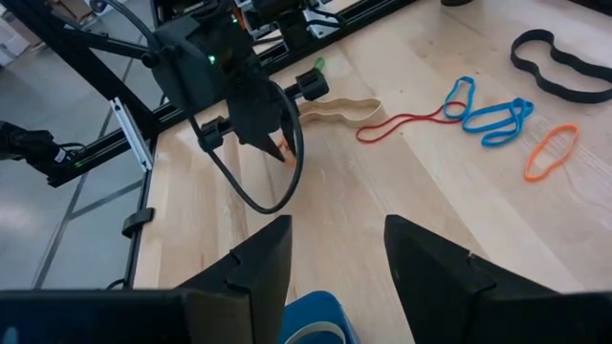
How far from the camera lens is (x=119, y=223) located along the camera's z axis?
1894 millimetres

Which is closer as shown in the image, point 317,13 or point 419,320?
point 419,320

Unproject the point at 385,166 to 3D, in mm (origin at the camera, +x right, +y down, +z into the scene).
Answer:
(97, -9, 383)

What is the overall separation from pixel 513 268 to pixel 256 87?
30.1cm

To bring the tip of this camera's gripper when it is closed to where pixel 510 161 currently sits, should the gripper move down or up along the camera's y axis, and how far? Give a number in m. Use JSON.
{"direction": "up", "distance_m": 0.031}

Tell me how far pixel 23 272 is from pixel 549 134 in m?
2.721

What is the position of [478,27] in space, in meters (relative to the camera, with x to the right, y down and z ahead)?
(0.265, -0.227, 0.474)

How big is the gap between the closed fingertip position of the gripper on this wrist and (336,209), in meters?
0.267

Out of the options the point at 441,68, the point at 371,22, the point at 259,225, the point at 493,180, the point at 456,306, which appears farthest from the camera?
the point at 371,22

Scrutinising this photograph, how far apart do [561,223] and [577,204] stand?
0.024m

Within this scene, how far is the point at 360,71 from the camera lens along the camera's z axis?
523mm

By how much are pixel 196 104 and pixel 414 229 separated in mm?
272

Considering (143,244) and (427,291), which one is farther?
(143,244)

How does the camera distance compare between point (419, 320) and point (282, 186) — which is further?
point (282, 186)

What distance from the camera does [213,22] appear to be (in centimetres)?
29.0

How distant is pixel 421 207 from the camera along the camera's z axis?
13.11 inches

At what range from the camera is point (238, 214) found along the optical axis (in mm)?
432

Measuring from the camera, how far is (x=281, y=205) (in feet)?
1.278

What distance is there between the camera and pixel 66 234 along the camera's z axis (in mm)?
2040

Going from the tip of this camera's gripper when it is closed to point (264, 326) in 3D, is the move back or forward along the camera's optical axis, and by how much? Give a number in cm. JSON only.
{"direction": "back", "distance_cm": 4.1}

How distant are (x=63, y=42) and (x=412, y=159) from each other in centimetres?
57.6

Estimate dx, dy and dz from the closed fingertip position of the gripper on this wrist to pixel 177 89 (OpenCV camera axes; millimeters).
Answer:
(-135, -100, 186)

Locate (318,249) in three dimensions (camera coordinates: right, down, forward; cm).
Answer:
(1.3, 8.6, 34.9)

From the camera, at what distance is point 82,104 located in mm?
3326

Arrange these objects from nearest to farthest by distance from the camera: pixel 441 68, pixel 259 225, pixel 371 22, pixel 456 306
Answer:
1. pixel 456 306
2. pixel 259 225
3. pixel 441 68
4. pixel 371 22

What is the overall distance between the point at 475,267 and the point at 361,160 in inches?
13.47

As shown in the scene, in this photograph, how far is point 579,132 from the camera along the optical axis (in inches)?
12.38
